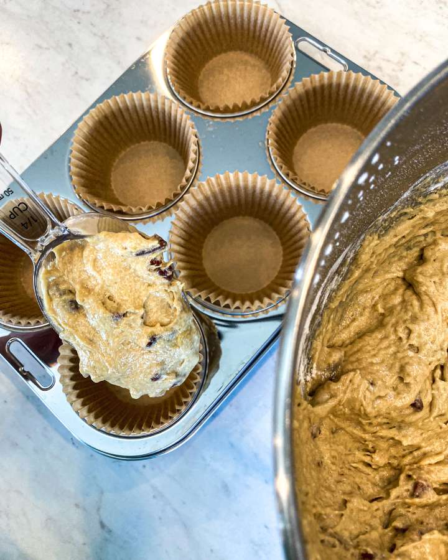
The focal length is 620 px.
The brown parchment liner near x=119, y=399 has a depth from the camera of 31.0 cm.
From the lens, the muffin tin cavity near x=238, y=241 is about 33.4 cm away.
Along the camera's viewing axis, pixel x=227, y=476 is 32.0 cm out.
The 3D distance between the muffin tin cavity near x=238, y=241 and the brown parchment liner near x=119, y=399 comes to 10.3 cm.
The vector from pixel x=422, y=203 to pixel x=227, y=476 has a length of 16.9 cm.
